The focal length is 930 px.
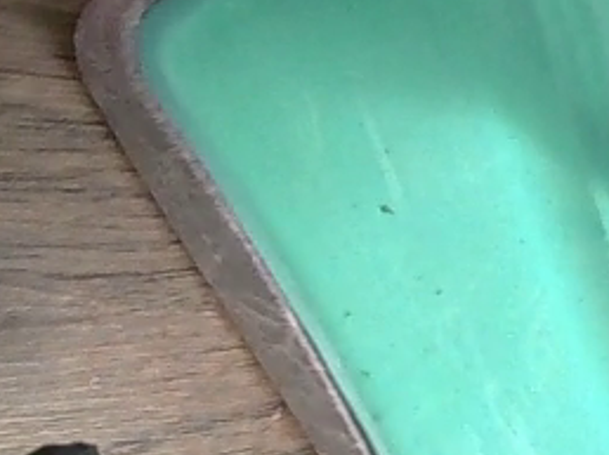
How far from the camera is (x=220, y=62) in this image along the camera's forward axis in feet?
0.371

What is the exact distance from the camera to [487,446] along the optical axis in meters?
0.161

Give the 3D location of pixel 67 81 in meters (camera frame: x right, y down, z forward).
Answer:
(-0.028, -0.018, 0.118)

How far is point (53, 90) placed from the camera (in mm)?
117

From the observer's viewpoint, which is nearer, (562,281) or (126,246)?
(126,246)

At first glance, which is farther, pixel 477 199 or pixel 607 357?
pixel 607 357

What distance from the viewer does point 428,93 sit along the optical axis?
0.444 ft

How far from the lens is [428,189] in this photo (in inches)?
5.52

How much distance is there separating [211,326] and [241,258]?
0.070 feet

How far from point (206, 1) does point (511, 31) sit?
54 millimetres

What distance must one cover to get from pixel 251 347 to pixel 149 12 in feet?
0.186

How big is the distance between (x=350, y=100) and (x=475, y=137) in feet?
0.085

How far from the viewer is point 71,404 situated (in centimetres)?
12.8

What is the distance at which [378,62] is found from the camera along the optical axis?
12.8cm

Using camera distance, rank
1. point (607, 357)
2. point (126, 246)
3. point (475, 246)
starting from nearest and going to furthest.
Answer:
point (126, 246), point (475, 246), point (607, 357)

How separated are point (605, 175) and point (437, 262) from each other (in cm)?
3.8

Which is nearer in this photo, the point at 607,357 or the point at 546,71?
the point at 546,71

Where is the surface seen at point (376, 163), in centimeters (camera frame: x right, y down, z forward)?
(1.1, -0.9, 13.3)

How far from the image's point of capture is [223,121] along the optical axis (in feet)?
0.379

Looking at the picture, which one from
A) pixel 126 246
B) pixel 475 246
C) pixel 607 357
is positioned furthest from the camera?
pixel 607 357

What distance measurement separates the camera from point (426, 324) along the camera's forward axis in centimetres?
14.6

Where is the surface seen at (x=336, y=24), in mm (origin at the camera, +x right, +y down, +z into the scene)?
(4, -27, 122)

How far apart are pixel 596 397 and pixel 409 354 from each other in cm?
5.2
